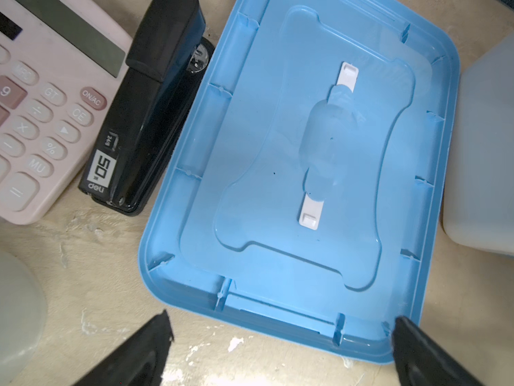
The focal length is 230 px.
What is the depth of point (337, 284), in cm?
20.8
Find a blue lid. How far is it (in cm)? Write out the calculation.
Position in the image: (283, 137)
Endpoints: (184, 125), (441, 198)
Span in pixels = √((441 − 184)² + (198 − 125)²) = 267 px
True span ≈ 25.6 cm
Depth = focal length × true span / span in pixels = 230 × 25.6 / 267 = 22.1 cm
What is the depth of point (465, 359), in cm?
23.5
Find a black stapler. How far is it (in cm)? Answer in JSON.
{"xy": [169, 54], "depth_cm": 15.0}
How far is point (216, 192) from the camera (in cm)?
19.4
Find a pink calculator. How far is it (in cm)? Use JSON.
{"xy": [46, 50], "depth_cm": 16.0}
